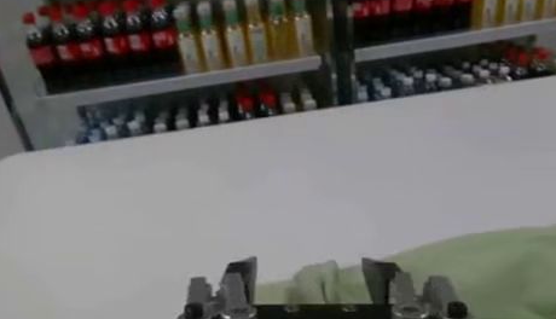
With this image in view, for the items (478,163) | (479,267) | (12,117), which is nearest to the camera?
(479,267)

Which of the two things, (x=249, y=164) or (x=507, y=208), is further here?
(x=249, y=164)

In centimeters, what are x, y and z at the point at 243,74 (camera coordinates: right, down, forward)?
(-10.7, -26.6, 125.7)

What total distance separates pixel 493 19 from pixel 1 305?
148.0cm

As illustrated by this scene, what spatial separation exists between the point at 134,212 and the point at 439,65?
4.683ft

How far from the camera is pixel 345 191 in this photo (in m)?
0.401

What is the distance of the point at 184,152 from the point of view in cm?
53.5

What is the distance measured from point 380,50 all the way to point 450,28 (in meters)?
0.274

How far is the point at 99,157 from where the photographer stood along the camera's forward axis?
21.96 inches

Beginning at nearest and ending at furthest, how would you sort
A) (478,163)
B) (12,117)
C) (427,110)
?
(478,163)
(427,110)
(12,117)

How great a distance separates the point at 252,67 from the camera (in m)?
1.254

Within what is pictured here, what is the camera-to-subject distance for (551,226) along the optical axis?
0.308m

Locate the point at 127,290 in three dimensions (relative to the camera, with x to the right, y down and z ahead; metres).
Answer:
(-0.118, 0.103, 0.313)

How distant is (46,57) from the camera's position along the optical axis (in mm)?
1200

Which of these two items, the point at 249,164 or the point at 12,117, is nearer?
the point at 249,164

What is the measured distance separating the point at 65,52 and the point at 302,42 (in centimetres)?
71.3

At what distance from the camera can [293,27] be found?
1.255 meters

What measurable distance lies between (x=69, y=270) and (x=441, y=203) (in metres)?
0.336

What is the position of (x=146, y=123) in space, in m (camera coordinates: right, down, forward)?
(-0.447, -0.121, 1.376)

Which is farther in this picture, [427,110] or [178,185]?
[427,110]

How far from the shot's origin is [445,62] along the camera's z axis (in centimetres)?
155.3

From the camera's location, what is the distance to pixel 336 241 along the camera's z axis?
0.334 meters

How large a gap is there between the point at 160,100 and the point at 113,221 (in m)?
1.170
